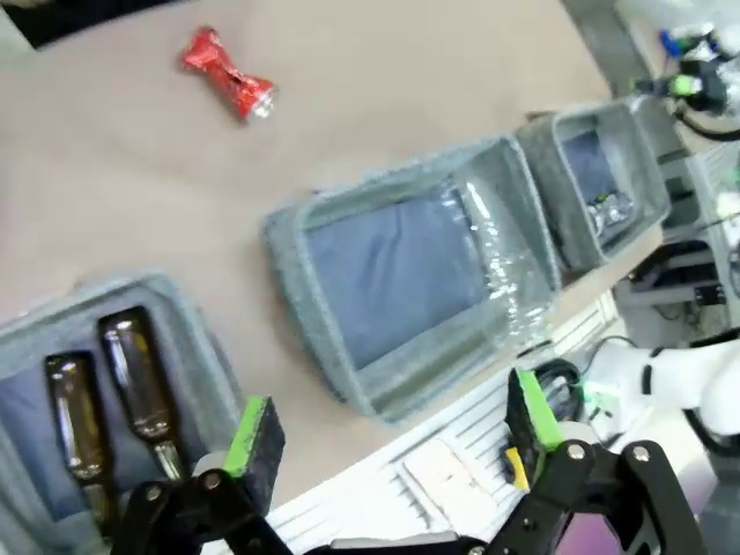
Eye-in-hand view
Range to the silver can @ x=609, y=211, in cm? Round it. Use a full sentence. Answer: The z-distance from the camera to the silver can @ x=609, y=211 is 60 cm.
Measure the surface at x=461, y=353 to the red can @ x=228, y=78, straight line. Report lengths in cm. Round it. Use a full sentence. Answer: Between the surface at x=461, y=353 and the red can @ x=228, y=78, the distance is 39 cm.
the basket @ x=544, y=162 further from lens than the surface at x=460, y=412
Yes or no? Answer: No.
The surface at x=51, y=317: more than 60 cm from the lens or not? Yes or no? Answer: No.
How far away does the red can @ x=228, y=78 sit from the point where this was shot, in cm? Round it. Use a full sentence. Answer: The red can @ x=228, y=78 sits 38 cm from the camera.
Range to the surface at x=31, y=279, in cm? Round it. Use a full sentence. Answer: The surface at x=31, y=279 has a depth from the camera of 32 cm.
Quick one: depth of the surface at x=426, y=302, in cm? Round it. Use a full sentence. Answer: The surface at x=426, y=302 has a depth from the camera of 49 cm.
